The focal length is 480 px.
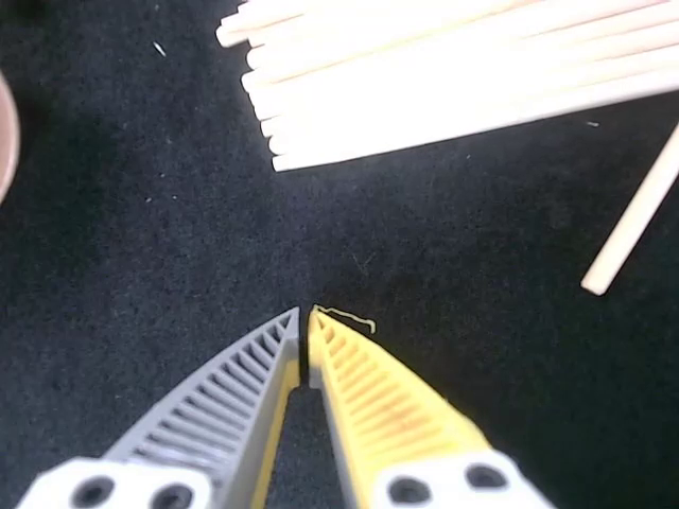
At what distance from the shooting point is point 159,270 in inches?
5.52

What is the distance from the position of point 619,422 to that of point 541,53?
0.315 feet

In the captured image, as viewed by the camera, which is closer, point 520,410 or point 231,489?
point 231,489

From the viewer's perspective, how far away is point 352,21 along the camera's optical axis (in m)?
0.132

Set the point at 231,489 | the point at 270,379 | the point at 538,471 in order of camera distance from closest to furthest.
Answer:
the point at 231,489 < the point at 270,379 < the point at 538,471

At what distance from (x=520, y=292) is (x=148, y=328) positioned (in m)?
0.104

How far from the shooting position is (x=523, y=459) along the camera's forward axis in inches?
4.86

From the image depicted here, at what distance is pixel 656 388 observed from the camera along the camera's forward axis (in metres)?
0.121

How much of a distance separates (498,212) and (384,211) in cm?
3.0

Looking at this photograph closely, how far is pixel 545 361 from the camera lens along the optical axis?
0.125 m

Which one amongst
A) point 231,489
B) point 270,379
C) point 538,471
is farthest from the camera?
point 538,471

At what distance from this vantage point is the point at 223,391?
9.7cm

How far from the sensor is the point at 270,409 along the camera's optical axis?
0.330 ft

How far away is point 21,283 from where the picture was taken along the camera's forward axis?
0.478ft

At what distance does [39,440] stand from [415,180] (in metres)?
0.132

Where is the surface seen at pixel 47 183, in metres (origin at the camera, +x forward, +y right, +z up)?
(0.147, -0.085, 0.020)

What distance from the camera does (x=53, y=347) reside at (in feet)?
0.469

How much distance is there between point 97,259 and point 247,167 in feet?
0.172

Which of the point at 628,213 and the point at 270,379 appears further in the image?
the point at 628,213

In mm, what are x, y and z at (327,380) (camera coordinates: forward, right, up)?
(107, 0, -29)

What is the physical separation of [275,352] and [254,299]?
2.8cm

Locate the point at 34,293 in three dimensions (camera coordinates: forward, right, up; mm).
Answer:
(145, -88, -13)
